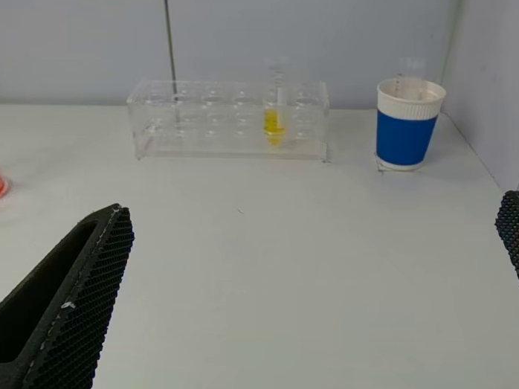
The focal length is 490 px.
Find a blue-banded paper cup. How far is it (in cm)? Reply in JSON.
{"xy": [407, 107], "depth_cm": 52.5}
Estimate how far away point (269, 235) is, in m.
0.475
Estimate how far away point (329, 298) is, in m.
0.404
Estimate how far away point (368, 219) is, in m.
0.499
